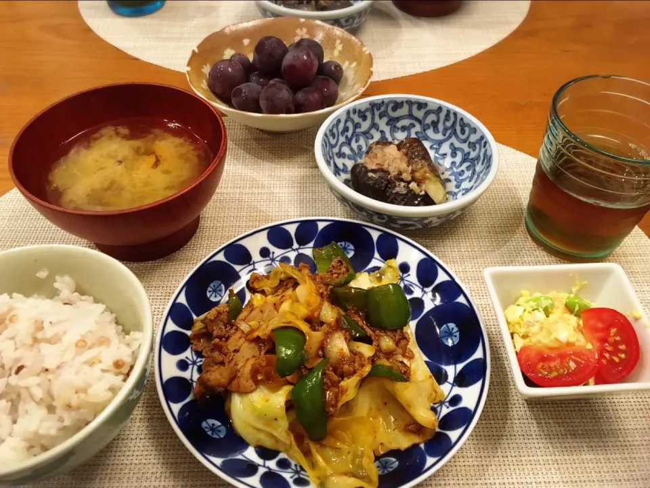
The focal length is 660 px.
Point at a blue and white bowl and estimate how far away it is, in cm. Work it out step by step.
Position in the image: (399, 123)
Edge pixels: (314, 144), (498, 165)
Span in pixels = sqrt((498 - 314)**2 + (165 - 144)**2) = 185 px
Physical span ~ 12.5 cm
Depth = focal length * physical span / span in pixels = 660 * 12.5 / 185 = 44.6 cm
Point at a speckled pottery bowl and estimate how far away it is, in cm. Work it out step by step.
Position in the image: (288, 34)
Edge pixels: (187, 66), (371, 67)
Span in pixels = sqrt((371 - 187)**2 + (67 - 66)**2) = 184 px
Physical span ~ 13.9 cm
Depth = focal length * physical span / span in pixels = 660 * 13.9 / 184 = 49.9 cm
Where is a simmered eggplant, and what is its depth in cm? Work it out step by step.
Position in the image: (399, 174)
Edge pixels: (353, 165), (443, 184)
Span in pixels = sqrt((443 - 353)**2 + (184 - 165)**2) = 92 px
Physical span ~ 5.8 cm
Depth = focal length * physical span / span in pixels = 660 * 5.8 / 92 = 41.6 cm
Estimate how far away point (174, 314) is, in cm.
34.6
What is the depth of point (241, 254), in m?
0.381
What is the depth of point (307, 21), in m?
0.517
